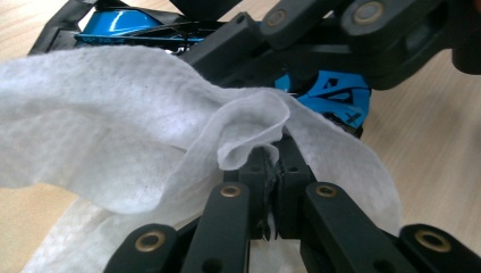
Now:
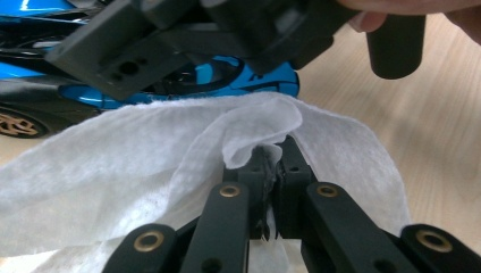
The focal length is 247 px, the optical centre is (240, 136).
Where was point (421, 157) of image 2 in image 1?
out of view
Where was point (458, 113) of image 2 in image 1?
out of view
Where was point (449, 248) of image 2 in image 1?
on the gripper
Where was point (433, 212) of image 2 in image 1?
out of view
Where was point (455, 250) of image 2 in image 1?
on the gripper
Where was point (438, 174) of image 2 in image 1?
out of view
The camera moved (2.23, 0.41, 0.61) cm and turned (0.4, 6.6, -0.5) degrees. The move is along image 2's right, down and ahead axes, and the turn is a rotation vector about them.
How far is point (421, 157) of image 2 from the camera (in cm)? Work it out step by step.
In image 1: out of view, so can't triangulate
Estimated depth ≈ 13.7 cm
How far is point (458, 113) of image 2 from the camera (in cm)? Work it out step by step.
In image 1: out of view, so can't triangulate
Estimated depth ≈ 16.0 cm
